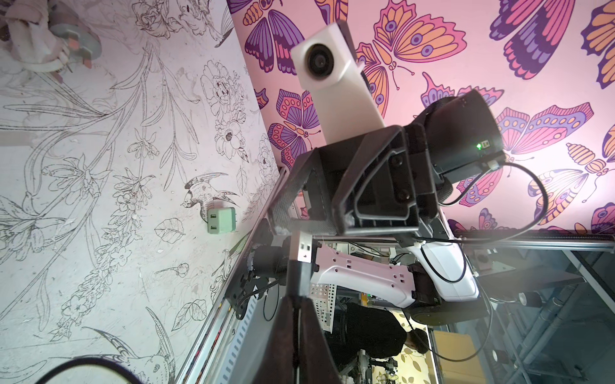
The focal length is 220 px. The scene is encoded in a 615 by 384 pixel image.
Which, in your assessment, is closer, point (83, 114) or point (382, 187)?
point (382, 187)

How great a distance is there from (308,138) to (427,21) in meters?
0.352

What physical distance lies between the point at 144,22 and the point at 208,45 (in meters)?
0.128

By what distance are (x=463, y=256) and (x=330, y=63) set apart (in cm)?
31.8

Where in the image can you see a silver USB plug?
(301, 247)

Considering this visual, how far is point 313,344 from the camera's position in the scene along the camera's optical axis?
0.220ft

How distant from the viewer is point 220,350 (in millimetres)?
378

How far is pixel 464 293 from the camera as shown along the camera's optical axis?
340 mm

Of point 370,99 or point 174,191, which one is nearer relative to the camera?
point 370,99

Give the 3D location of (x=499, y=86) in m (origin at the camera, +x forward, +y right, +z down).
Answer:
(0.462, 0.434, -0.205)

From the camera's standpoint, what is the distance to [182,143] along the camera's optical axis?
0.329 m

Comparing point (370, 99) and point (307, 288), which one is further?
point (370, 99)

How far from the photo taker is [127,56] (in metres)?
0.260

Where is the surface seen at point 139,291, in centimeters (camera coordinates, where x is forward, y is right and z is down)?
(25.9, -19.0, 11.7)

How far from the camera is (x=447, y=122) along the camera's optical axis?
0.634 feet

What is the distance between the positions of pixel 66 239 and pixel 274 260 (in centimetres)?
31.5

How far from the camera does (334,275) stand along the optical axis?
0.408 meters

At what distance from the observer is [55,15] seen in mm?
184
